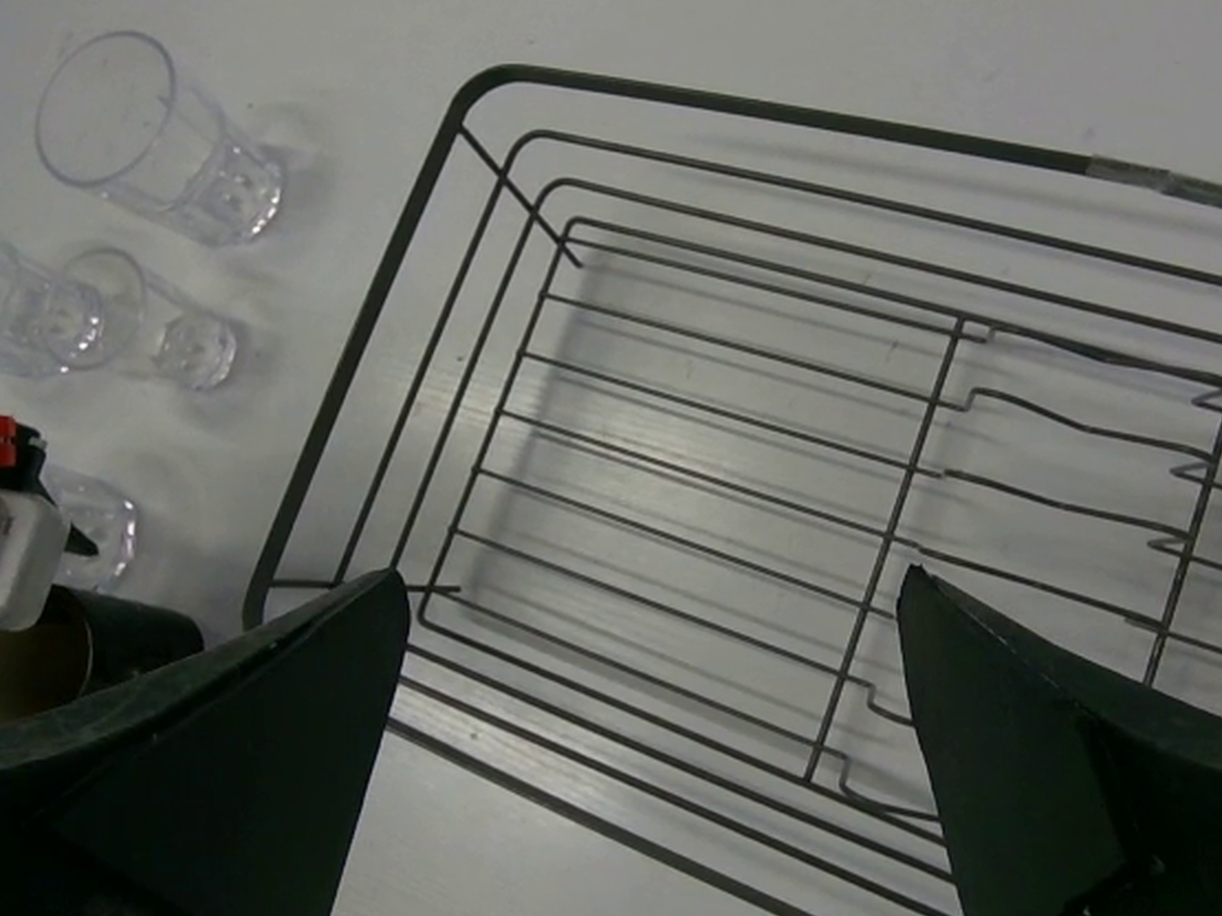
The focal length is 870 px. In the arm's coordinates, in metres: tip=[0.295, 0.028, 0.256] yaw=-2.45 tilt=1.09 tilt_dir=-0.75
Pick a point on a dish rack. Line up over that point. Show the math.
Dish rack: at (699, 364)
Going straight down, the gripper lands at: (806, 632)
Offset right in the image ≈ -0.048 m
Offset up in the image ≈ 0.127 m
Image right, in the arm's axes = (cos(yaw), sin(yaw)) = (cos(-2.45), sin(-2.45)) = (-0.770, -0.638)
Image up, in the arm's axes = (-sin(yaw), cos(yaw)) = (0.638, -0.770)
Move = offset right × image right + offset up × image up = -0.048 × (-0.770, -0.638) + 0.127 × (0.638, -0.770) = (0.118, -0.067) m
Target = tip + move = (0.295, 0.028) + (0.118, -0.067) = (0.413, -0.039) m
Length of the move = √(0.118² + (-0.067)²) = 0.136 m
Lined up before moving (within 0.02 m)? 0.136 ≥ 0.02, so no
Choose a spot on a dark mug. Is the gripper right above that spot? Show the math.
Dark mug: at (93, 641)
Going straight down, the gripper lands at: (806, 632)
Offset right in the image ≈ -0.306 m
Offset up in the image ≈ -0.005 m
Image right, in the arm's axes = (cos(yaw), sin(yaw)) = (cos(-2.45), sin(-2.45)) = (-0.770, -0.638)
Image up, in the arm's axes = (-sin(yaw), cos(yaw)) = (0.638, -0.770)
Move = offset right × image right + offset up × image up = -0.306 × (-0.770, -0.638) + (-0.005) × (0.638, -0.770) = (0.232, 0.199) m
Target = tip + move = (0.295, 0.028) + (0.232, 0.199) = (0.527, 0.227) m
Length of the move = √(0.232² + 0.199²) = 0.306 m
Lined up (within 0.02 m)? 0.306 ≥ 0.02, so no
